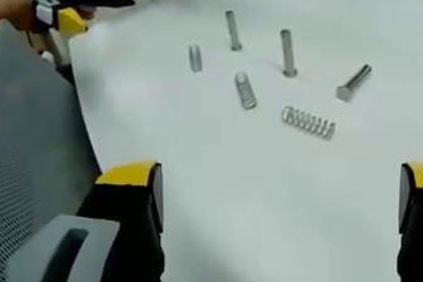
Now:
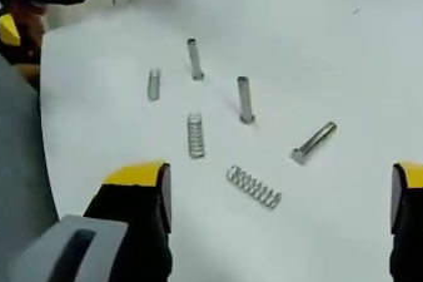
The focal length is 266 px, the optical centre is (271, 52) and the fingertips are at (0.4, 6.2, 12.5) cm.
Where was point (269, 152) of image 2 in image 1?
[315, 95]
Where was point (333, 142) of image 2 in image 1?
[372, 81]
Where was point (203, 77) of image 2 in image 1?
[241, 48]
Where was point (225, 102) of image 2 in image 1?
[267, 63]
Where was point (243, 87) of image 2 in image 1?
[286, 40]
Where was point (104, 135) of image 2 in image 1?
[153, 105]
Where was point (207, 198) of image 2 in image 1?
[265, 139]
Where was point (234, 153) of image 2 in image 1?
[284, 100]
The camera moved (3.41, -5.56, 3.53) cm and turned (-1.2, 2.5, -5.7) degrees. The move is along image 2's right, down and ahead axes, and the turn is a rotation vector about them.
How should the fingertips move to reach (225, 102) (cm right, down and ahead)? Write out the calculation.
Same point in image 1: (267, 63)
Lens distortion: small
With the camera's turn undone = (267, 63) rotated by (1.2, -2.5, 5.7) degrees = (255, 56)
Parallax in y = 56 - 102 = -46 px
Pixels from centre = 56 - 52 = 4 px
Depth = (focal length * move down - pixels from centre * move ahead) / parallax = (266 * (-5.56) - 4 * 3.53) / (-46) = (-1478.96 - 14.12) / (-46) = -1493.08 / (-46) = 32.5 cm
Right of the camera = (x - centre x) * depth / focal length = (225 - 271) * 32.5 / 266 = -5.6 cm
Down from the camera = (y - centre y) * depth / focal length = (102 - 52) * 32.5 / 266 = 6.1 cm
From the fingertips = (right, down, depth) - fingertips = (-5.6, 6.1, 32.5) - (0.4, 6.2, 12.5) = (-6.0, -0.1, 20.0) cm
If I closed now, would that point be between the fingertips? no
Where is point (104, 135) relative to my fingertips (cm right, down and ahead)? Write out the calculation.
Same point in image 1: (153, 105)
Lens distortion: too large to triangulate
Estimated depth ~ 26.2 cm
Right of the camera ~ -20.1 cm
Down from the camera ~ 10.1 cm
From the fingertips = (right, down, depth) - fingertips = (-20.1, 10.1, 26.2) - (0.4, 6.2, 12.5) = (-20.5, 3.9, 13.7) cm
If I closed now, would that point be between the fingertips? no
